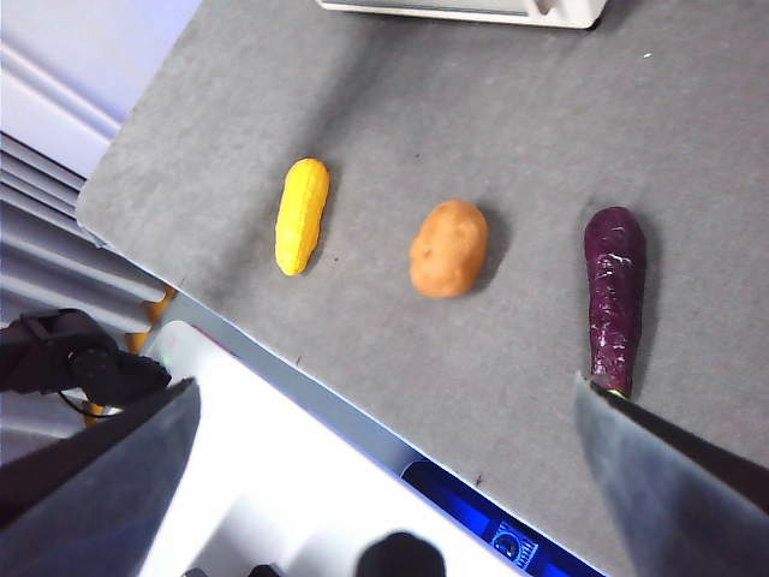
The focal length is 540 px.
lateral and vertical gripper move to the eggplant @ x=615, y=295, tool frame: 162 millimetres to the right, 76 millimetres down.
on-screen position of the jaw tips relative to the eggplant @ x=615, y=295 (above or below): Below.
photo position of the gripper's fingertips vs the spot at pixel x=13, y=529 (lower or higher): Higher.
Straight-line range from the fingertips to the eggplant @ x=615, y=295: 307 millimetres.
